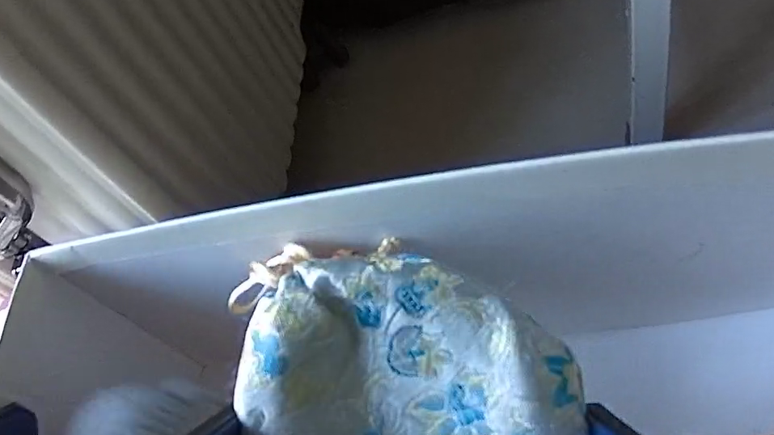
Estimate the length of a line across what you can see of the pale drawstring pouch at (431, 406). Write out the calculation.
Actual size ~ 7.4 cm
Endpoints: (235, 410), (585, 403)
Size in the image = sqrt((585 - 235)**2 + (410 - 403)**2) = 350 px
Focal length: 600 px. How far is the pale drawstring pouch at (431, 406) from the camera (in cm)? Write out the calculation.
Depth = focal length * actual size / size in the image = 600 * 7.4 / 350 = 12.7 cm
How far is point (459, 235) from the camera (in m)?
0.165
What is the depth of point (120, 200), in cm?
28.6
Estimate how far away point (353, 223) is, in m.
0.159
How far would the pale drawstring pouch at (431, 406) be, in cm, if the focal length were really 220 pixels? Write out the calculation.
Depth = focal length * actual size / size in the image = 220 * 7.4 / 350 = 4.7 cm
